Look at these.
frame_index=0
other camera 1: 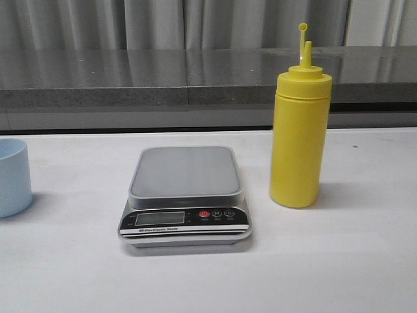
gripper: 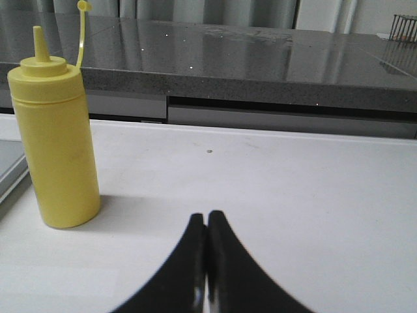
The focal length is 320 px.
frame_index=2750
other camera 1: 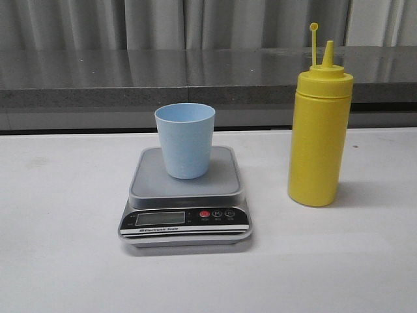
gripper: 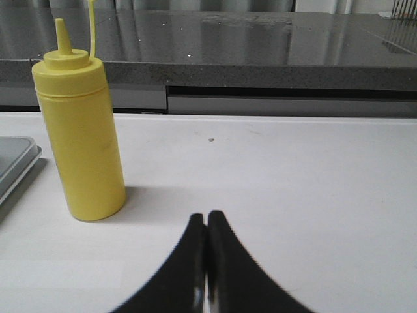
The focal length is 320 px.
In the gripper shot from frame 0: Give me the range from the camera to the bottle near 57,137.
It's about 29.2 centimetres away.

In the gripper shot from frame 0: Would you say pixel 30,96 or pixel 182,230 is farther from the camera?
Pixel 182,230 is deeper.

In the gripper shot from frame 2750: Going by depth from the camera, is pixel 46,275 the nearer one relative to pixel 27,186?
Yes.

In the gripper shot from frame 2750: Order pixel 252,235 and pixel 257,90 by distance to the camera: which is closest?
Going with pixel 252,235.

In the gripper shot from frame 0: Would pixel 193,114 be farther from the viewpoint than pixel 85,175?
Yes.

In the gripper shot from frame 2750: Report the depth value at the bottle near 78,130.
I'd estimate 29.3 centimetres.

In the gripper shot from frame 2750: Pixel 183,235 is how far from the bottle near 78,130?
Close to 23.3 centimetres.

